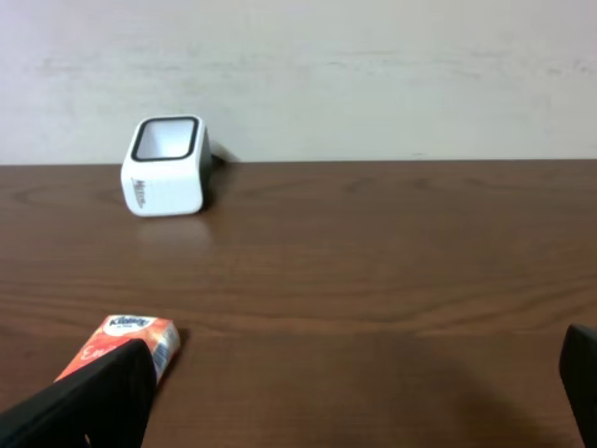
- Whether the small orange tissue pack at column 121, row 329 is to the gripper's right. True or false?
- False.
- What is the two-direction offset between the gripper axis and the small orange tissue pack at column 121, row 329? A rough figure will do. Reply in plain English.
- The in-plane displacement from the gripper axis to the small orange tissue pack at column 121, row 329 amounts to 7in left and 5in down.
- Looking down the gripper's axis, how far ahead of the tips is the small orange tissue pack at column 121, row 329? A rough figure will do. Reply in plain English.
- In the pointing direction, the distance still to close between the jaws and the small orange tissue pack at column 121, row 329 is 6in.
